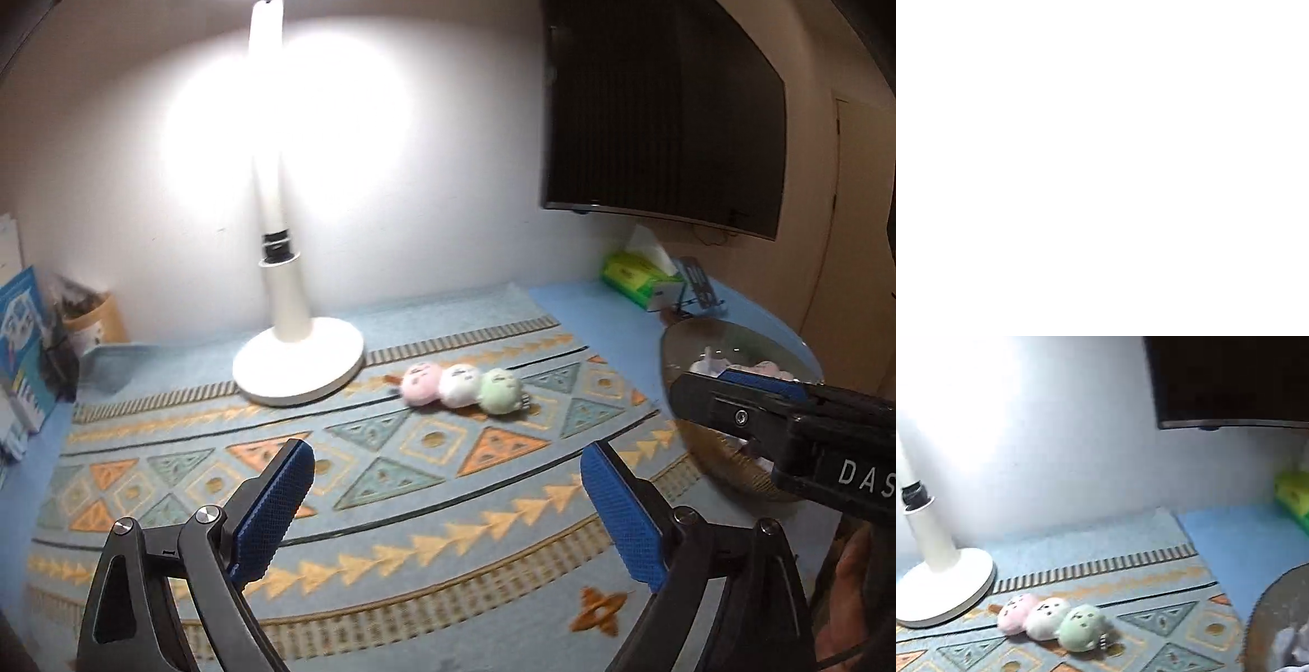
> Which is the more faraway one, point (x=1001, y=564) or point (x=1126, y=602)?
point (x=1001, y=564)
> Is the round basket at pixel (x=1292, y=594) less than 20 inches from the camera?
yes
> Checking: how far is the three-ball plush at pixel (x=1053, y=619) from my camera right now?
11.9 inches
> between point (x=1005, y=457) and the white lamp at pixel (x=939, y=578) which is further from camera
point (x=1005, y=457)
